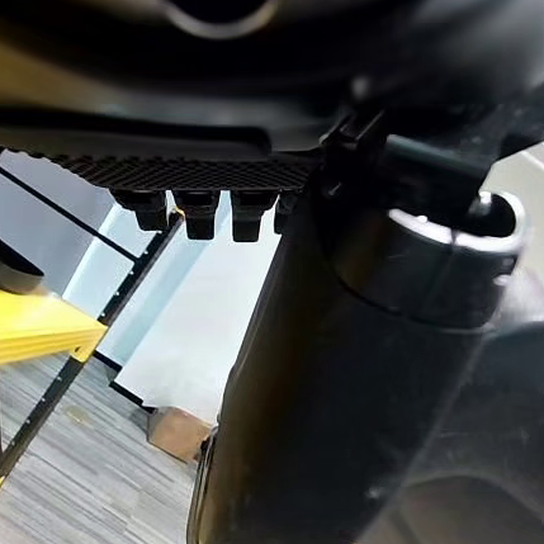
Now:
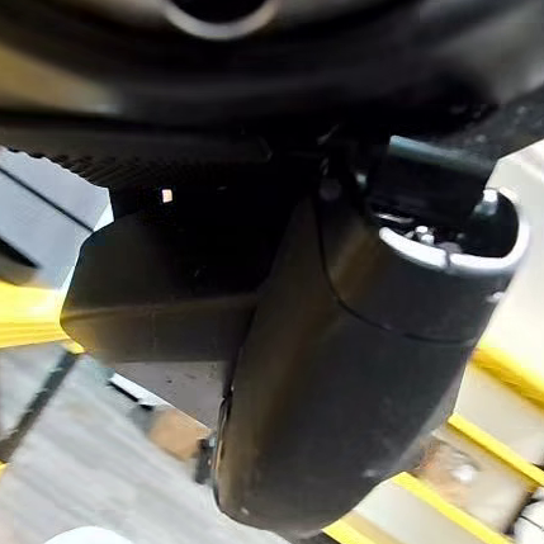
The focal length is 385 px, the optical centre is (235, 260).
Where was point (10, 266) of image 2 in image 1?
[11, 275]
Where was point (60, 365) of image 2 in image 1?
[62, 373]
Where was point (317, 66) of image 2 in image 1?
on the gripper
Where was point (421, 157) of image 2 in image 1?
on the gripper
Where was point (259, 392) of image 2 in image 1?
on the gripper
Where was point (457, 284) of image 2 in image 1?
on the gripper
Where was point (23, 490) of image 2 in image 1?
[24, 499]
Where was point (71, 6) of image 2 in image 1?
on the gripper
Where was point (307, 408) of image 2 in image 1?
on the gripper
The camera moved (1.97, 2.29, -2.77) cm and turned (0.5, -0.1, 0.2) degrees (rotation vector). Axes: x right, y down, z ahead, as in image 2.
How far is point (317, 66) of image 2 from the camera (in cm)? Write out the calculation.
Same point in image 1: it moves with the camera, so can't triangulate
Estimated depth ≈ 5.2 cm
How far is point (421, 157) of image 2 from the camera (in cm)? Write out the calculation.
Same point in image 1: it moves with the camera, so can't triangulate
Estimated depth ≈ 5.6 cm
